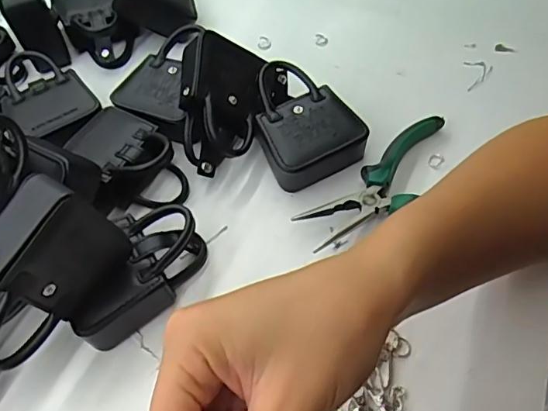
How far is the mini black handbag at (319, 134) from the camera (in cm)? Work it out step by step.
Edges: (290, 63), (290, 192)
Real span ≈ 10.5 cm
Span in pixels = 192 − 63 = 129 px
Focal length ≈ 520 px
Depth = focal length × real span ÷ span in pixels = 520 × 10.5 ÷ 129 = 42.3 cm
